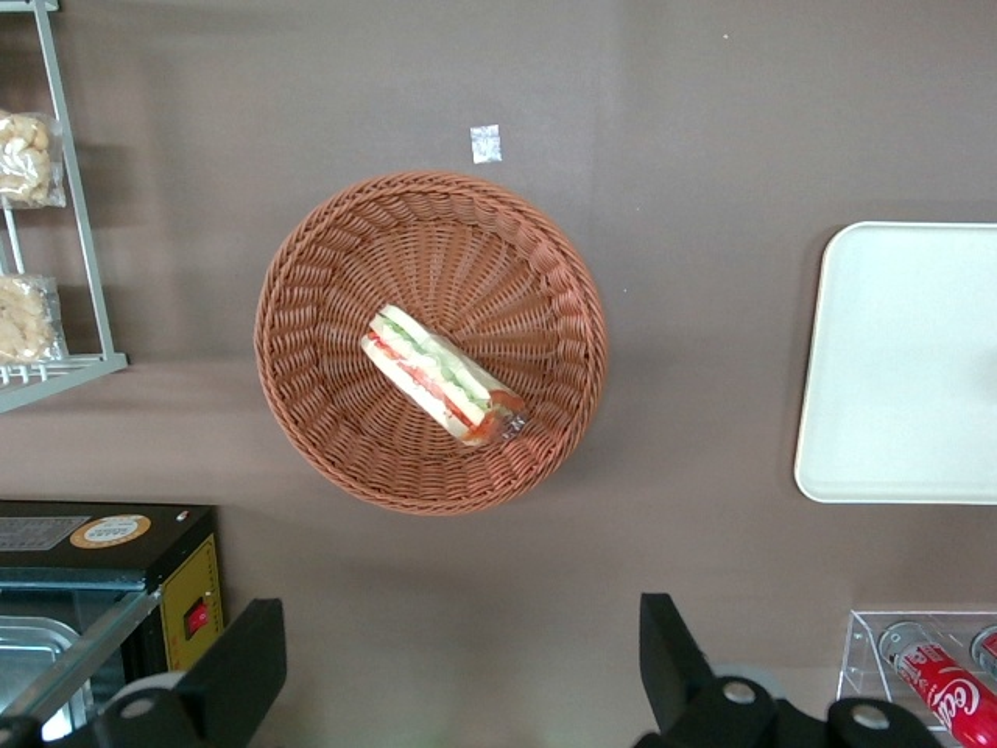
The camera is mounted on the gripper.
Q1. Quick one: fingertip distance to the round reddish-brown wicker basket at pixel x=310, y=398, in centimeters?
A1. 41.9

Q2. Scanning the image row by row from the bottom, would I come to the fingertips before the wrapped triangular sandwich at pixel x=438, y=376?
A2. yes

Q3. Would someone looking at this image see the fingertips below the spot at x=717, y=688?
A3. no

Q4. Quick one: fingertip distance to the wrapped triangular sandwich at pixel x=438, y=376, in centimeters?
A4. 32.0

